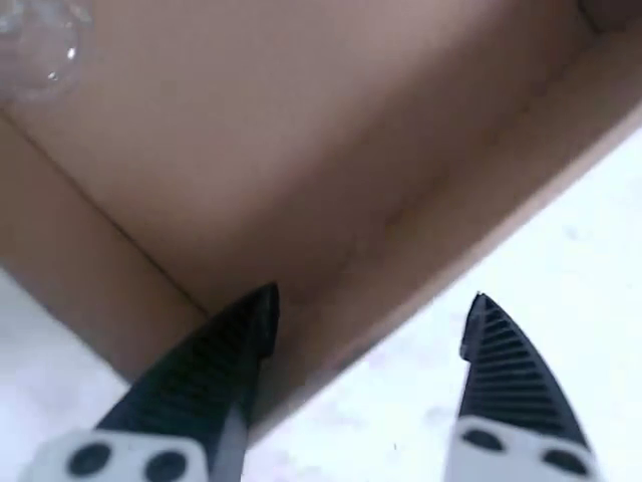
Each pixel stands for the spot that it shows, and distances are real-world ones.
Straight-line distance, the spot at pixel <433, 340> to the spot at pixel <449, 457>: 3.5 inches.
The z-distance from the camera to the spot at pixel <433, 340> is 6.3 inches.
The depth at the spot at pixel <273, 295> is 5.2 inches.
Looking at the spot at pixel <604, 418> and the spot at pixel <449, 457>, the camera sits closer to the spot at pixel <449, 457>.
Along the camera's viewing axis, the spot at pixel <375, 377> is 6.4 inches out.
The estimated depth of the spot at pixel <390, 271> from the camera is 5.1 inches.
